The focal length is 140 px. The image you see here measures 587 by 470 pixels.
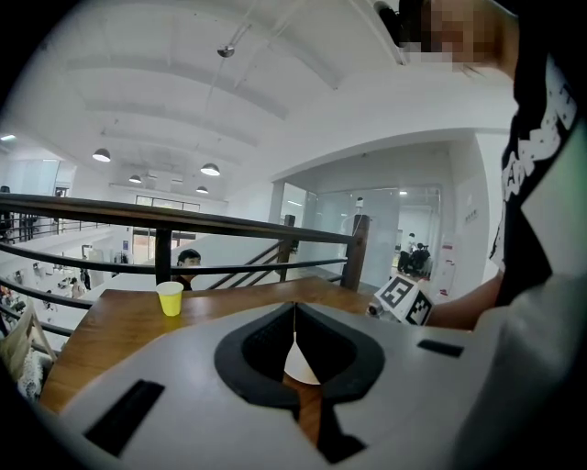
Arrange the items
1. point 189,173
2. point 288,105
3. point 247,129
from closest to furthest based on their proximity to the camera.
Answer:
point 288,105
point 247,129
point 189,173

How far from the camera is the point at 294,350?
26.1 centimetres

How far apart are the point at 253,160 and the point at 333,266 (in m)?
4.029

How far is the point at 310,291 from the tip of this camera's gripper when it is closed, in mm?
574

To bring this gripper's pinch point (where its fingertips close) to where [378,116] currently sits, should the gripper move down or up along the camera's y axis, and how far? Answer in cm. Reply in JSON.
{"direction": "up", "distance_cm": 154.9}

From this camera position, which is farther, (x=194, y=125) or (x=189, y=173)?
(x=189, y=173)

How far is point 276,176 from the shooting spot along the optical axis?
3.143 m

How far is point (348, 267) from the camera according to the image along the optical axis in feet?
4.591

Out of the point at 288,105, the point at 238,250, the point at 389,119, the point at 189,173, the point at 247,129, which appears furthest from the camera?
the point at 189,173

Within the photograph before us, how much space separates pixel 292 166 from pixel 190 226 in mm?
2471

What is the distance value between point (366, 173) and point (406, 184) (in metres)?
1.026

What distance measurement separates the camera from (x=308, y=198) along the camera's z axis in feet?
14.382

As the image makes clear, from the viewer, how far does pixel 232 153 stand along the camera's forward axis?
168.14 inches

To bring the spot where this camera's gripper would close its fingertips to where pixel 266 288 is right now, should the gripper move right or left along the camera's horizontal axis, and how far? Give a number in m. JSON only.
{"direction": "left", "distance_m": 0.130}

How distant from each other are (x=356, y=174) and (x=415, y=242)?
89.38 inches

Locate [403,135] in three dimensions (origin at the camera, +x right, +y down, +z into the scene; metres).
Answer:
(1.206, -1.082, 1.086)

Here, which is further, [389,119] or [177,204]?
[177,204]

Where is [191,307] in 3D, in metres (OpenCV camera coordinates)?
(-0.320, 0.231, 0.346)

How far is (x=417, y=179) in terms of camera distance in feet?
7.485

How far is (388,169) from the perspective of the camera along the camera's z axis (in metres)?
2.683

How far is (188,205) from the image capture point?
526.2cm

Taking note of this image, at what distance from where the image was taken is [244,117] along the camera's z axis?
276.6cm

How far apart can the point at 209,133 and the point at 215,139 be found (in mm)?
275

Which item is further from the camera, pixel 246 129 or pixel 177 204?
pixel 177 204

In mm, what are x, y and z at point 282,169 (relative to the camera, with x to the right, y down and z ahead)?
(-220, -1366, 2771)

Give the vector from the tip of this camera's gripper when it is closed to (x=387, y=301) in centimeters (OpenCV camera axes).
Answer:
(15.6, 6.5, 9.0)

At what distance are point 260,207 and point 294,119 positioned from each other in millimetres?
2365
